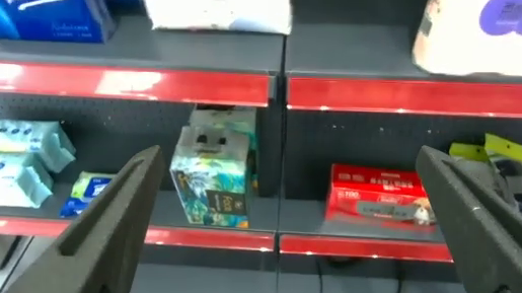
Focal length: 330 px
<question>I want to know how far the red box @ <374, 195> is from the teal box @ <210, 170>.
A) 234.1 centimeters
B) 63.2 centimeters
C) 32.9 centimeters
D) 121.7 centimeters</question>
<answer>C)</answer>
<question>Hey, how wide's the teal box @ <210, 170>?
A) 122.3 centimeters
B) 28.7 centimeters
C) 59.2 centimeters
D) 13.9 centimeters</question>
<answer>D)</answer>
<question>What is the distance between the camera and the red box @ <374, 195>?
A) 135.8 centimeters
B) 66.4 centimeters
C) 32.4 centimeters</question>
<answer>B)</answer>
